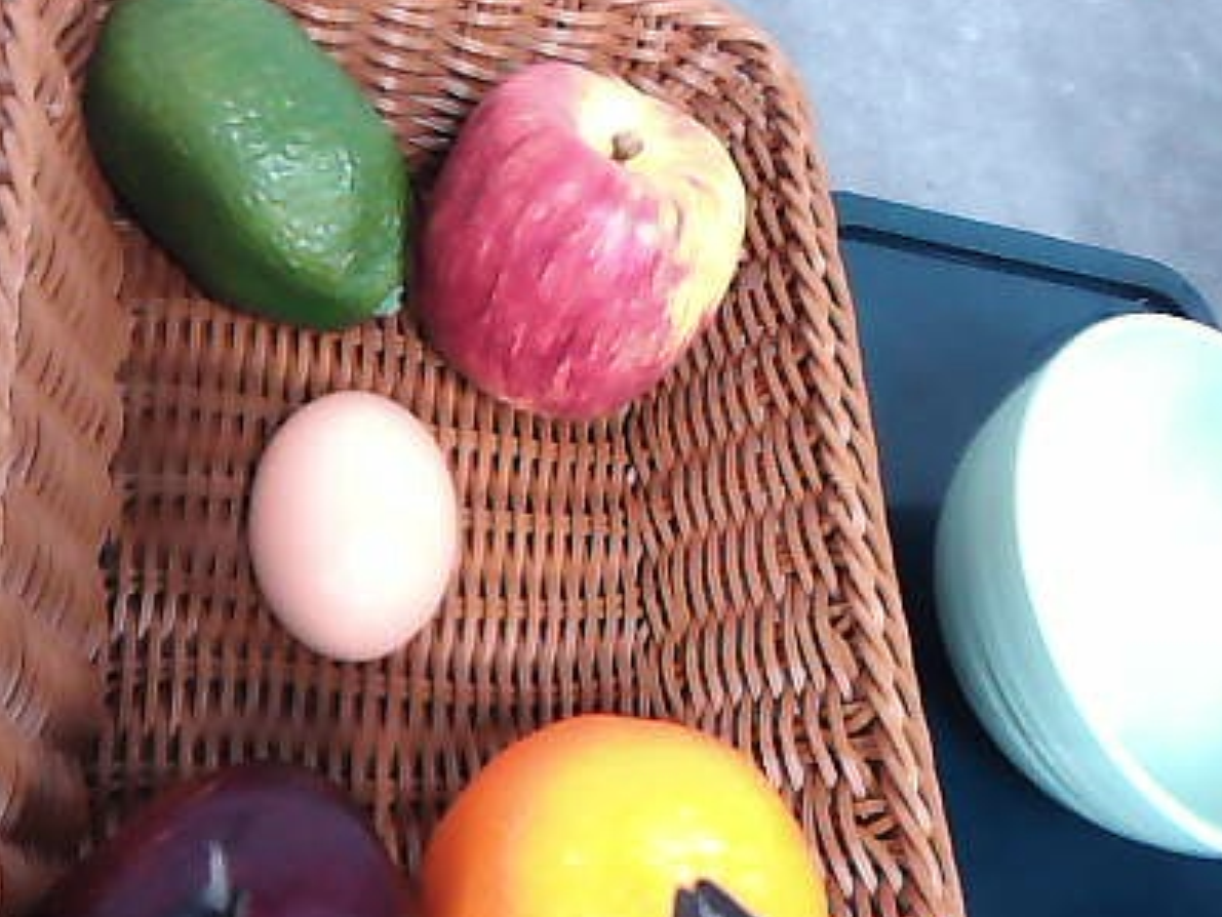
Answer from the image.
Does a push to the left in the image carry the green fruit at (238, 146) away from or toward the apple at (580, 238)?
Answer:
away from
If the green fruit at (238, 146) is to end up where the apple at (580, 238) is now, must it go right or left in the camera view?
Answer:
right
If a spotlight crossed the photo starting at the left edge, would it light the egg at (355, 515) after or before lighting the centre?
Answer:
before
